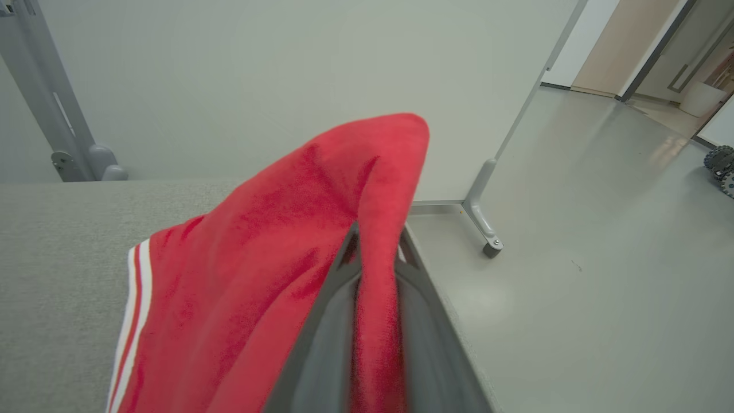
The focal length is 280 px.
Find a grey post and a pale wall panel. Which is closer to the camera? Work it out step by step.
Grey post: pixel (58, 115), depth ~ 48.2 cm
Pale wall panel: pixel (257, 68), depth ~ 53.2 cm
Depths: 48.2 < 53.2
Answer: grey post
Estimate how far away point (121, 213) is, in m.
0.288
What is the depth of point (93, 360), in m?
0.181
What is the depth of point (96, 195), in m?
0.304
